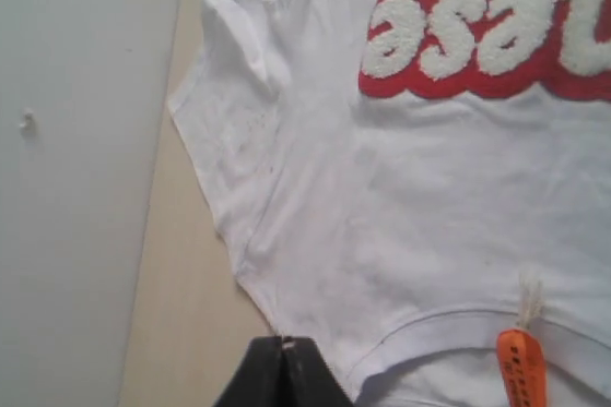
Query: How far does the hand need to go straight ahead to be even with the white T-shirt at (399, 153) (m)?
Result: 0.208
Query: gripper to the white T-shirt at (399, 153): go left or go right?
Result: right
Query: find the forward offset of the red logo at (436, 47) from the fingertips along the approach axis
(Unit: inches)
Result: 8.3
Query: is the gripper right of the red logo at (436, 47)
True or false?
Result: False
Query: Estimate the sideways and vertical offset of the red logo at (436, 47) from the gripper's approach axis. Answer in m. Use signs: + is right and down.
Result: [0.084, -0.063]
